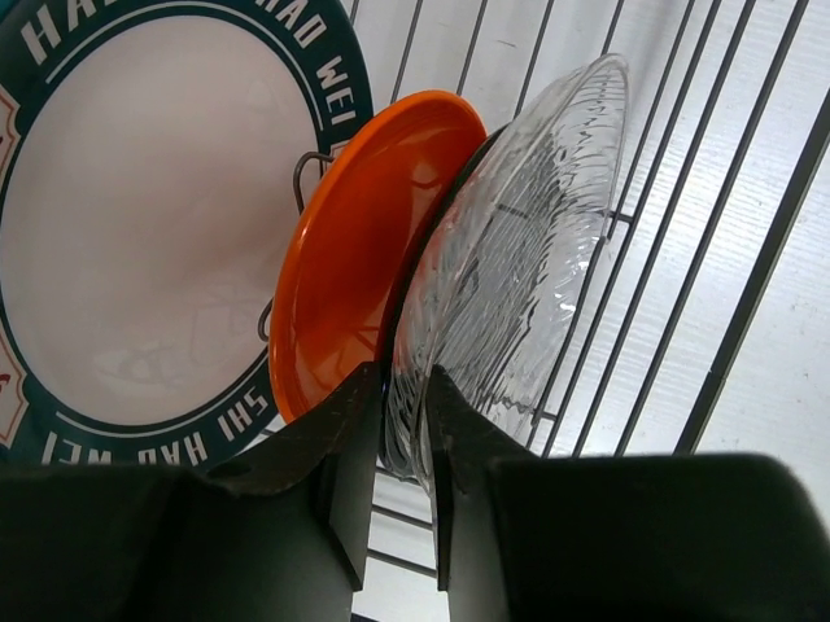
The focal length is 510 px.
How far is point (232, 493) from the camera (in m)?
0.04
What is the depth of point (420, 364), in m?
0.14
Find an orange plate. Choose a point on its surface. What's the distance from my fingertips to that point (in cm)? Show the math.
Where the fingertips would meet: pixel (398, 373), depth ≈ 14.9 cm
Orange plate: pixel (365, 220), depth ≈ 18.2 cm
Ahead = object depth - fingertip depth = 18.2 - 14.9 = 3.3 cm
Right of the fingertips ≈ -1.3 cm
Down from the fingertips ≈ -5.1 cm
Total distance = sqrt(ahead^2 + right^2 + down^2) = sqrt(3.3^2 + (-1.3)^2 + (-5.1)^2) = 6.2 cm
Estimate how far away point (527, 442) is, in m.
0.30
